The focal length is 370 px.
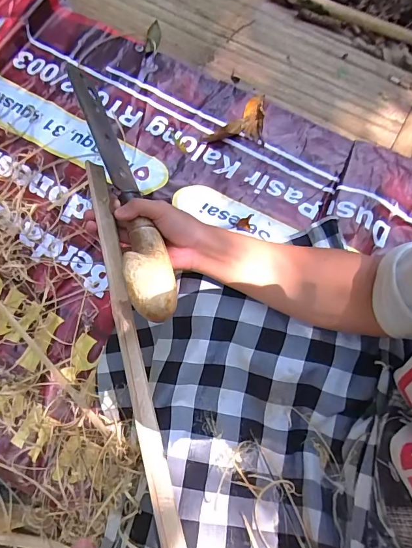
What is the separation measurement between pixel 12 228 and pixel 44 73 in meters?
0.387

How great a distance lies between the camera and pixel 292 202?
0.724 m

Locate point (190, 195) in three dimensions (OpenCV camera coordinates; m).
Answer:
(-0.030, -0.149, 0.713)

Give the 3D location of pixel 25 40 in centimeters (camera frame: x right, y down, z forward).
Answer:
(-41.7, -53.8, 85.8)

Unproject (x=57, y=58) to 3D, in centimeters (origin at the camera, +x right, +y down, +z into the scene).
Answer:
(-33.7, -48.8, 84.3)

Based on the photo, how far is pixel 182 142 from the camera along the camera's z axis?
767 mm

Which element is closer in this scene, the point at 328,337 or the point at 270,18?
the point at 328,337

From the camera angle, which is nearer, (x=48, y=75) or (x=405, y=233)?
(x=405, y=233)

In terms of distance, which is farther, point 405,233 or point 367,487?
point 405,233

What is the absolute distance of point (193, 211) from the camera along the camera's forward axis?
69.9 cm

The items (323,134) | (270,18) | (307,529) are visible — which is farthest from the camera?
(270,18)

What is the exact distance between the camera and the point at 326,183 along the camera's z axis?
0.739 metres

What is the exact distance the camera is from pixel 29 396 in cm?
58.9

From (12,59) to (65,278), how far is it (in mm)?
550

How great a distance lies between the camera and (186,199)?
70.5 cm

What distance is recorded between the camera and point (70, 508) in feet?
1.764

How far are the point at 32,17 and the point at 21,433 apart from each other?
0.898 m

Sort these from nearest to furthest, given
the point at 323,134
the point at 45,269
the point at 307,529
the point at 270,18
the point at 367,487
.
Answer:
the point at 367,487
the point at 307,529
the point at 45,269
the point at 323,134
the point at 270,18

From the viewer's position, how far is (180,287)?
47.6 cm

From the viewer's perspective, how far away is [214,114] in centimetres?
79.8

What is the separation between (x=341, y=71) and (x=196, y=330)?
720mm

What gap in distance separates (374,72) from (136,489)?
940 mm

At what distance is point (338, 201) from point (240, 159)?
0.681ft
